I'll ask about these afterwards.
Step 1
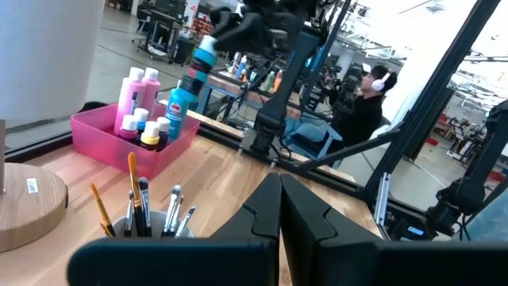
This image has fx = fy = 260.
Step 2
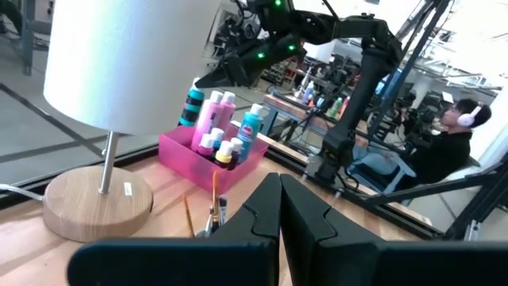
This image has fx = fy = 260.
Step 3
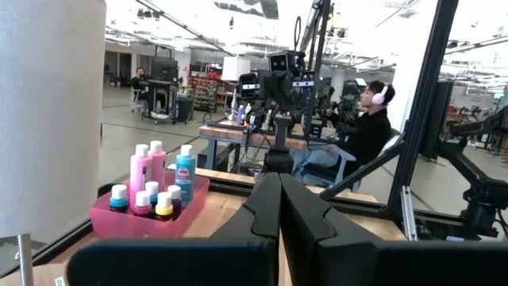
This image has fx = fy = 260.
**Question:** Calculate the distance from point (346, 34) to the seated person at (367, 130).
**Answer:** 345.2 cm.

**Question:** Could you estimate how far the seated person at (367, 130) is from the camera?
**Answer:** 191.2 cm.

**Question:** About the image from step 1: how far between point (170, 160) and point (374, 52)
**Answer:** 488.8 cm.

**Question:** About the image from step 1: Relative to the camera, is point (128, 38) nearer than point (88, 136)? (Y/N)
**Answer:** N.

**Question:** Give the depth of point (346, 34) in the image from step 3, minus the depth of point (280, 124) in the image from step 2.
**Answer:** 240.7 cm.

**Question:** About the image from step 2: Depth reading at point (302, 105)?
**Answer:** 200.2 cm.

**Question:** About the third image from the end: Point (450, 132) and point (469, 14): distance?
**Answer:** 490.1 cm.

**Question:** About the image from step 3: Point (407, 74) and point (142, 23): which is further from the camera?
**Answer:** Point (142, 23).

